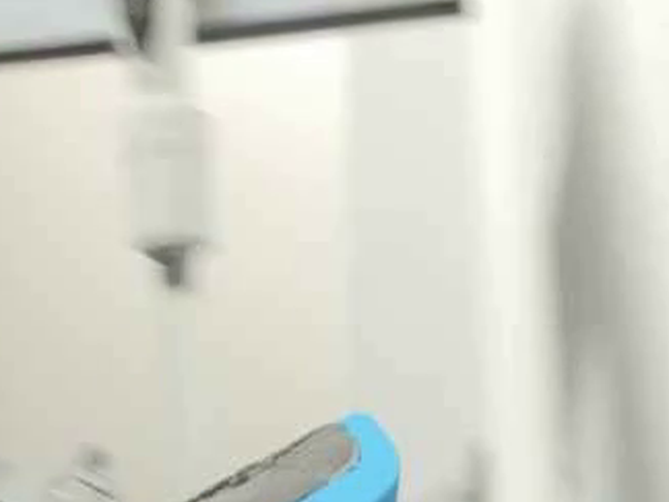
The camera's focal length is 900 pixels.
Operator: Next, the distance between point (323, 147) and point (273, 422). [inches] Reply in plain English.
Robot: Measured in 3D, the distance from point (323, 147) to point (273, 422) is 14.2 in.
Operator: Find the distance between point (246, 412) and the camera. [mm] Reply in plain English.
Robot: The range from the camera to point (246, 412) is 1166 mm.
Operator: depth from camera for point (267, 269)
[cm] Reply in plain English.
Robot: Point (267, 269) lies at roughly 117.8 cm from the camera.
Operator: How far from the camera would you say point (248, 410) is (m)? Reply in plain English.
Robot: The estimated depth of point (248, 410) from the camera is 1.166 m.
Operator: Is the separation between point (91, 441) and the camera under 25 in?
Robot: No.
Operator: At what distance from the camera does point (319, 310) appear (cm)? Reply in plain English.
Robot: Measured from the camera, point (319, 310) is 115.8 cm away.
